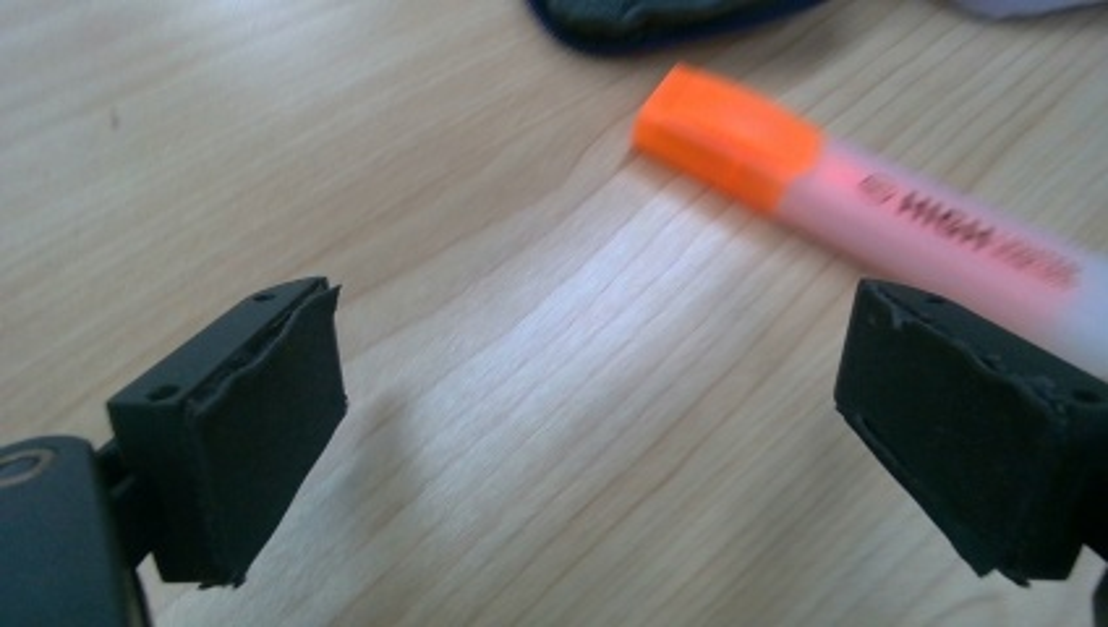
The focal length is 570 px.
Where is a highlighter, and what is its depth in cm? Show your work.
Pixel: (866, 207)
Endpoints: (865, 262), (908, 172)
Size in the image = √((908 - 865)² + (262 - 172)²) = 100 px
Physical size ≈ 2.3 cm
Distance from the camera = focal length · physical size / size in the image = 570 · 2.3 / 100 = 13.1 cm
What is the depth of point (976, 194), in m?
0.145
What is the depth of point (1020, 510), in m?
0.060
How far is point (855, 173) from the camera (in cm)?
12.9
